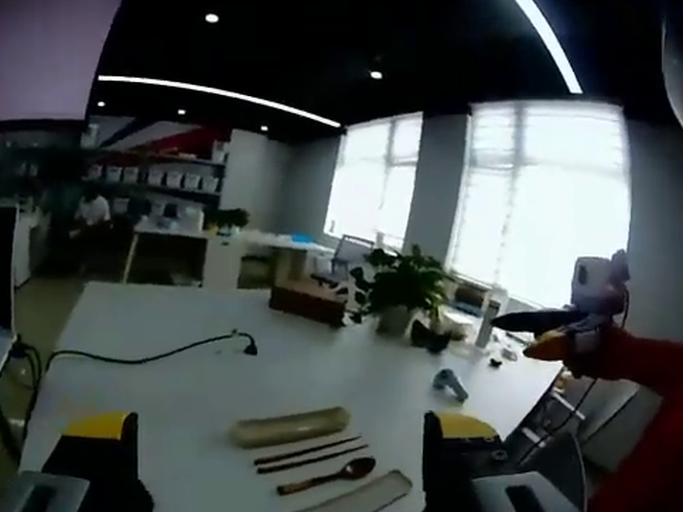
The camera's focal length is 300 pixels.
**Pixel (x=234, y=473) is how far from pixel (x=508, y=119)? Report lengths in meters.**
3.321 meters

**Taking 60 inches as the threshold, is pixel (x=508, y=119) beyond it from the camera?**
yes

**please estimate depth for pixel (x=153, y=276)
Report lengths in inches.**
133.5 inches

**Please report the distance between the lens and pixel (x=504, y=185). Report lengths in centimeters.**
252.3 centimeters

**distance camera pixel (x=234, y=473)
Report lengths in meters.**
0.357 meters

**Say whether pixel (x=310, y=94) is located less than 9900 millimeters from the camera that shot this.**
yes

